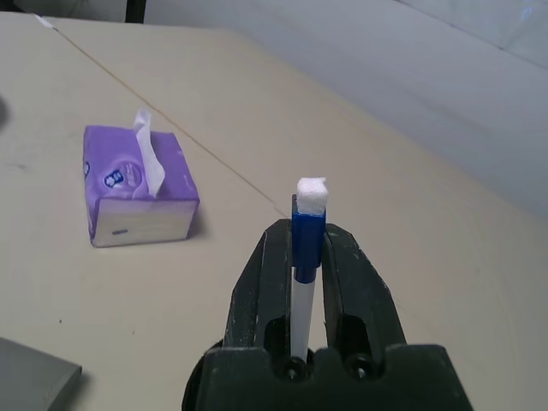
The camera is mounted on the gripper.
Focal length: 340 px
Input: How much distance lies between the slim white pen at x=307, y=224 and the spot at pixel x=338, y=152, point to point, in centimetres?
Output: The distance of the slim white pen at x=307, y=224 from the spot at pixel x=338, y=152 is about 62.4 centimetres.
Input: Is the slim white pen at x=307, y=224 nearer to the camera than the spot at pixel x=315, y=62, or the other way round?
Output: Between the spot at pixel x=315, y=62 and the slim white pen at x=307, y=224, the one more in the foreground is the slim white pen at x=307, y=224.
Input: Which one is closer to the lens, the spot at pixel x=170, y=333 or the spot at pixel x=20, y=337, in this image?
Output: In the depth comparison of the spot at pixel x=170, y=333 and the spot at pixel x=20, y=337, the closer one is the spot at pixel x=20, y=337.
Input: Which of the spot at pixel x=307, y=127 or the spot at pixel x=149, y=142 is the shorter distance from the camera?
Output: Comparing the spot at pixel x=307, y=127 with the spot at pixel x=149, y=142, the nearer to the camera is the spot at pixel x=149, y=142.
Input: What's the range from the camera to the spot at pixel x=338, y=152, in centimetres?
Output: Seen from the camera, the spot at pixel x=338, y=152 lies at a depth of 72.1 centimetres.
Input: distance from camera to the spot at pixel x=221, y=282, in centimetres?
Output: The spot at pixel x=221, y=282 has a depth from the camera of 34.6 centimetres.
Input: need distance the spot at pixel x=20, y=337 to the spot at pixel x=221, y=282
(Unit: centimetres)
Output: The distance of the spot at pixel x=20, y=337 from the spot at pixel x=221, y=282 is about 16.8 centimetres.
Input: Length of the straight line joining the spot at pixel x=149, y=142 and the spot at pixel x=307, y=127, in centimetres?
Output: The spot at pixel x=307, y=127 lies at a distance from the spot at pixel x=149, y=142 of about 48.4 centimetres.
